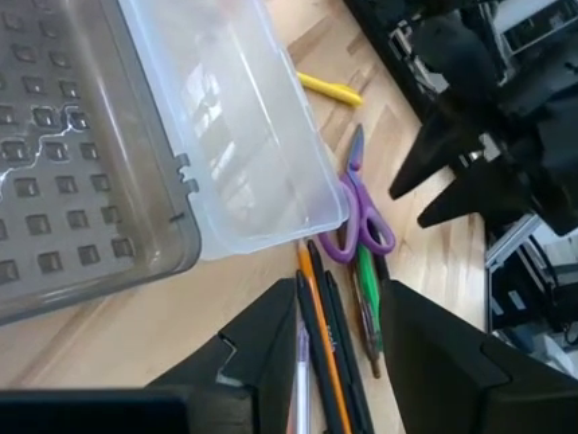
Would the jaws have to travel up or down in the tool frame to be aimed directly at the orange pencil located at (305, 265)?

down

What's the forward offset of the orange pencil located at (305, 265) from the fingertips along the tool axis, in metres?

0.185

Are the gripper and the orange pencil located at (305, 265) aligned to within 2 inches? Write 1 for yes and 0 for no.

0

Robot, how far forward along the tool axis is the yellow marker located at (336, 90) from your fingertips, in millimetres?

361

